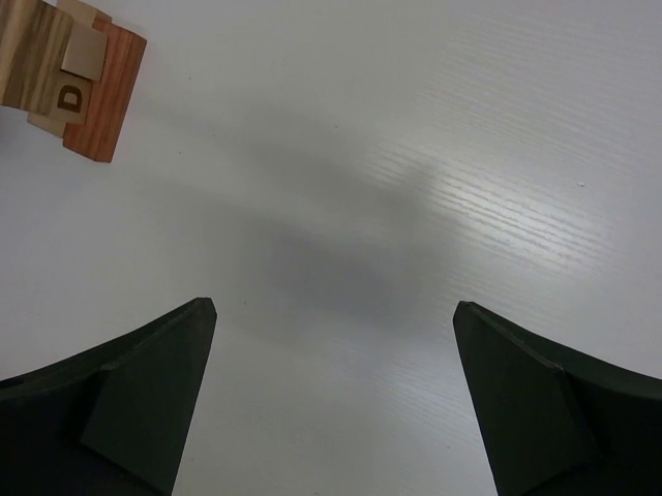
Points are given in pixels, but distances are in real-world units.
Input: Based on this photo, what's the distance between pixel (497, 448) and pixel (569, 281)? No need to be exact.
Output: They're about 17 cm apart.
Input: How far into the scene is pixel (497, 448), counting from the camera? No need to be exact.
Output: Somewhere near 11 cm.
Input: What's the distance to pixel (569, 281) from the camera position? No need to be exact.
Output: Looks like 25 cm.
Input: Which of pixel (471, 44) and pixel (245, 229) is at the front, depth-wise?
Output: Pixel (471, 44) is the nearer one.
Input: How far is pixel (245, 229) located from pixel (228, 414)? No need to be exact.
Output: It's about 14 cm.
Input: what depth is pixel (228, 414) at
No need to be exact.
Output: About 30 cm from the camera.
